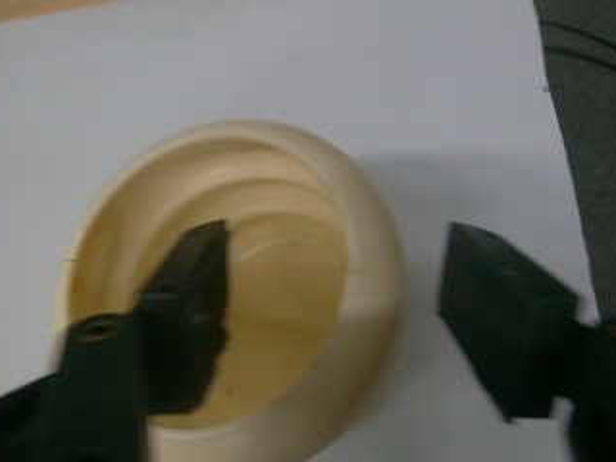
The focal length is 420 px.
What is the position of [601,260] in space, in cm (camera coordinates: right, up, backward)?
(58.4, -6.0, -84.9)

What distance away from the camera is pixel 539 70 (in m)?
0.222

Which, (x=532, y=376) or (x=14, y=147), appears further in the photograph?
(x=14, y=147)

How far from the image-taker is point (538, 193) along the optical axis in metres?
0.199

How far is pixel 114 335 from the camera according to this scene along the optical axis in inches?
2.53

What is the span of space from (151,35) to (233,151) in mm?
207

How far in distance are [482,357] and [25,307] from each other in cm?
24.9

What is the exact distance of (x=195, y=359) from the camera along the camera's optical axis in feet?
0.241

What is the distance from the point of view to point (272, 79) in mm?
256

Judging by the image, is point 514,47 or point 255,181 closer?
point 255,181

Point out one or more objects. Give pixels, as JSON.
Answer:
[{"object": "cup", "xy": [368, 239]}]

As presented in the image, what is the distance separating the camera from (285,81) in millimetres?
253

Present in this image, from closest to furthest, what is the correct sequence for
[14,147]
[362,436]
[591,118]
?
[362,436] → [14,147] → [591,118]

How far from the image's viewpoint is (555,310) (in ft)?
0.220

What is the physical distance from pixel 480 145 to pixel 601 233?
828 mm

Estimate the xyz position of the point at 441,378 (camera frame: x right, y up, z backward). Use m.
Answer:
(0.056, -0.062, -0.179)

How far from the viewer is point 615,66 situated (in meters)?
0.985

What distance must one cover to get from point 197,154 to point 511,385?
0.112 m
